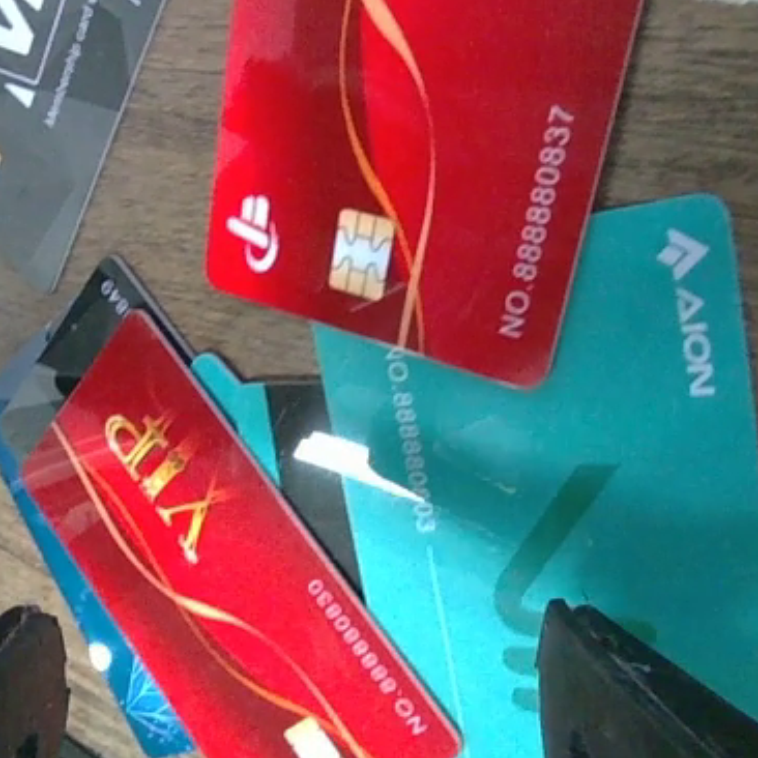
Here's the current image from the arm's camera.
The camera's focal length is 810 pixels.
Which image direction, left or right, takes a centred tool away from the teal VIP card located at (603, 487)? left
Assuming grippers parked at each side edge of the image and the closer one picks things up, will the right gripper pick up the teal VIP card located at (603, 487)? yes
